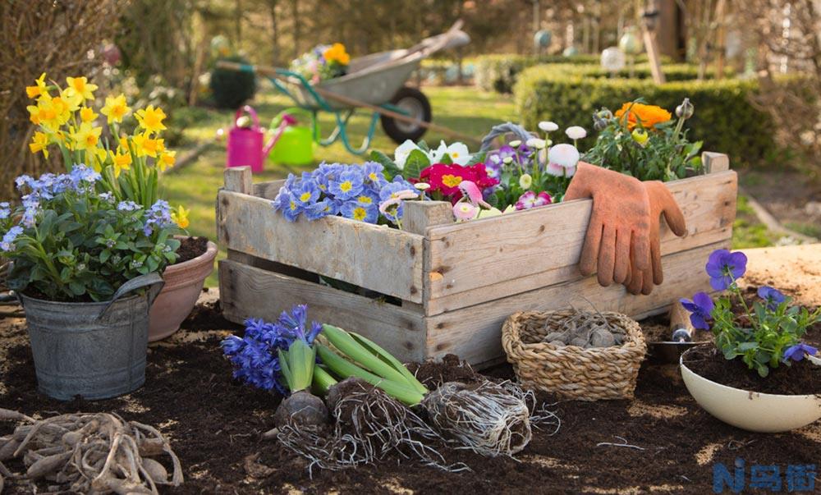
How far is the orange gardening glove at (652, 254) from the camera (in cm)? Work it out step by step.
Endpoints: (657, 181), (648, 293)
Actual span ≈ 39.2 cm
Span in pixels = sqrt((657 - 648)^2 + (293 - 181)^2) = 112 px
Focal length ≈ 930 px
Distance = focal length * actual span / span in pixels = 930 * 39.2 / 112 = 325.5 cm
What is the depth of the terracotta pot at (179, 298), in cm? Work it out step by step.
Endpoints: (208, 241), (161, 340)
Actual span ≈ 37.3 cm
Span in pixels = sqrt((208 - 161)^2 + (340 - 241)^2) = 110 px
Distance = focal length * actual span / span in pixels = 930 * 37.3 / 110 = 315.4 cm
